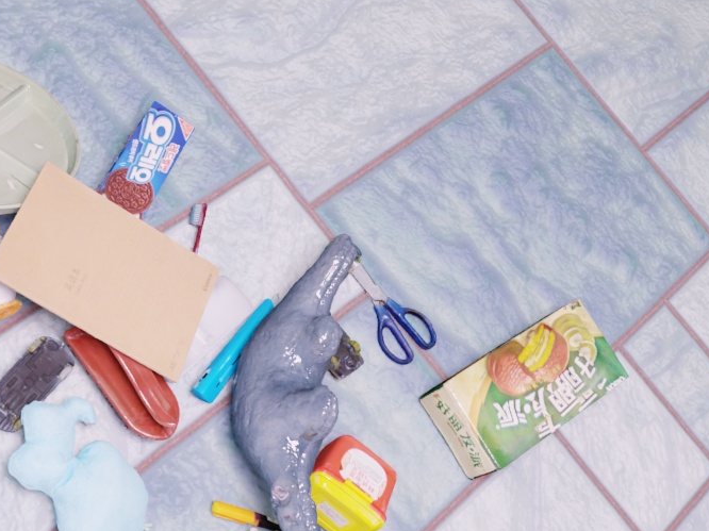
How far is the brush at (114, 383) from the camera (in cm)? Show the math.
Edge pixels: (77, 327), (159, 439)
Physical size across the line of sight: about 13.9 cm
Apparent size = sqrt((159 - 77)^2 + (439 - 327)^2) = 139 px
Focal length: about 980 px
Distance from the camera = focal length * physical size / apparent size = 980 * 13.9 / 139 = 98.0 cm
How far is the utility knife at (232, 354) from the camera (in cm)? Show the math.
Edge pixels: (271, 299), (200, 399)
Physical size across the line of sight: about 13.3 cm
Apparent size = sqrt((271 - 200)^2 + (399 - 299)^2) = 123 px
Distance from the camera = focal length * physical size / apparent size = 980 * 13.3 / 123 = 106.0 cm
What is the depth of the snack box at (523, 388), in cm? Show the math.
Edge pixels: (445, 442), (606, 339)
Physical size across the line of sight: about 22.2 cm
Apparent size = sqrt((606 - 445)^2 + (442 - 339)^2) = 191 px
Distance from the camera = focal length * physical size / apparent size = 980 * 22.2 / 191 = 113.9 cm
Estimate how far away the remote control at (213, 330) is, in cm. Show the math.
Edge pixels: (243, 293), (182, 374)
Physical size across the line of sight: about 10.8 cm
Apparent size = sqrt((243 - 182)^2 + (374 - 293)^2) = 101 px
Distance from the camera = focal length * physical size / apparent size = 980 * 10.8 / 101 = 104.8 cm
